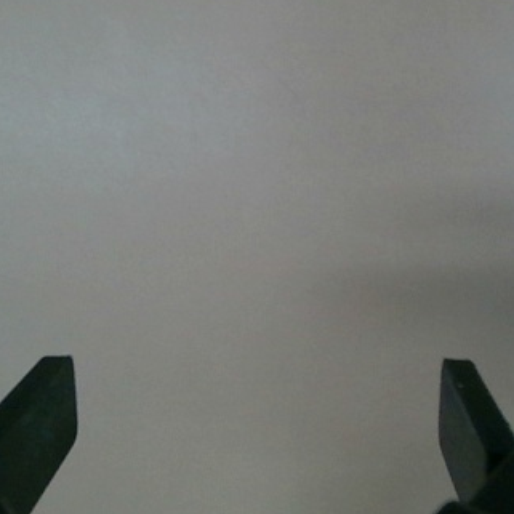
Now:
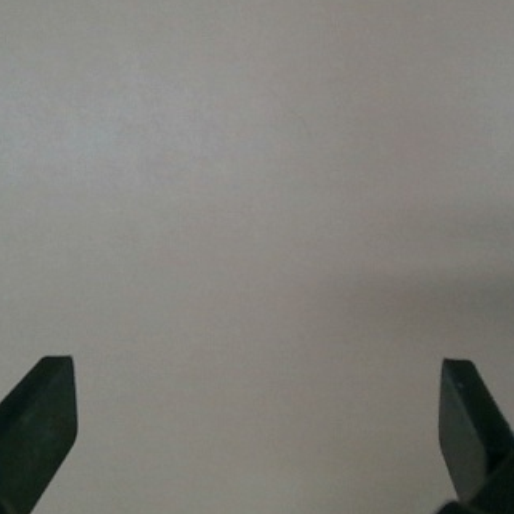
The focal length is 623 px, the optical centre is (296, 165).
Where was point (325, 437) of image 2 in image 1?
[315, 427]
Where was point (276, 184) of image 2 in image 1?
[267, 163]
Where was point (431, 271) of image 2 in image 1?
[428, 256]
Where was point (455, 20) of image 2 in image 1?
out of view
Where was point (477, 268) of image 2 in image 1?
[476, 253]
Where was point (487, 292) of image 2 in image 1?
[486, 278]
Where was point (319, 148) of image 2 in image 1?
[313, 125]
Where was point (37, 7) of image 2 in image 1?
out of view
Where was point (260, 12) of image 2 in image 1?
out of view
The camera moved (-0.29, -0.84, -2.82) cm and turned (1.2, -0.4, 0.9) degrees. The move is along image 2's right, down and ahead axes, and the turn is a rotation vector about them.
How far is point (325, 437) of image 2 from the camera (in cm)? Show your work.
Same point in image 1: (315, 427)
Lens distortion: small
Corrected for the turn = (315, 427) rotated by (-1.2, 0.4, -0.9) degrees = (324, 442)
Shift in y = 442 - 437 = 5 px, too small to triangulate
Estimated depth ≈ 61.1 cm
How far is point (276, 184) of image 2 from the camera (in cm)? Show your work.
Same point in image 1: (267, 163)
Lens distortion: small
Corrected for the turn = (267, 163) rotated by (-1.2, 0.4, -0.9) degrees = (271, 176)
Shift in y = 176 - 184 = -8 px, too small to triangulate
Estimated depth ≈ 61.1 cm
